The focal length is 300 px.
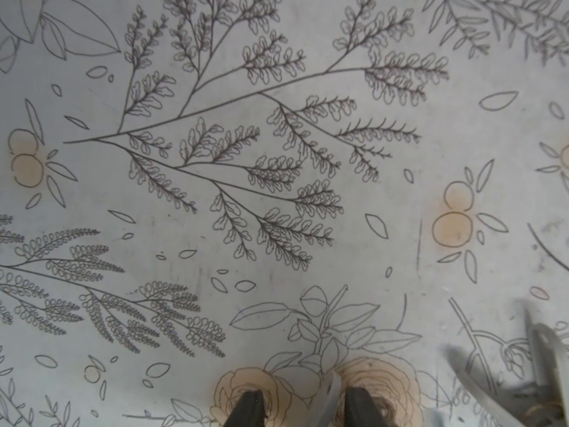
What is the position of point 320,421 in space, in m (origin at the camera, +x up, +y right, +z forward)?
(-0.065, 0.012, 0.095)

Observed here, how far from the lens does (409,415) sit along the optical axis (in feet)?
0.311

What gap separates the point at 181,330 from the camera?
99 mm

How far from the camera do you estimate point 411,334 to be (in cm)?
9.3

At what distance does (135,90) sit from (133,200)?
0.032 metres

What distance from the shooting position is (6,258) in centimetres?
10.2

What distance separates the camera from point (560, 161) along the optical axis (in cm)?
8.6

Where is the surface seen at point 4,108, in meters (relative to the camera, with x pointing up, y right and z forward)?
(0.030, -0.087, 0.099)

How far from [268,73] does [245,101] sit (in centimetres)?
1.0

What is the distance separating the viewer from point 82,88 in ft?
0.316

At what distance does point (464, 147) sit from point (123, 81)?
4.12 inches

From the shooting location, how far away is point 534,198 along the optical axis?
0.287ft

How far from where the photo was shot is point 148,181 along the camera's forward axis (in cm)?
9.7

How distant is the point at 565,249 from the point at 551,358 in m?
0.033

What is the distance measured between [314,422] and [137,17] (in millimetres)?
131

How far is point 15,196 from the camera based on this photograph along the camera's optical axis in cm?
10.0

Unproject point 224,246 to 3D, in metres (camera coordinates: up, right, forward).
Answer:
(-0.010, -0.019, 0.096)
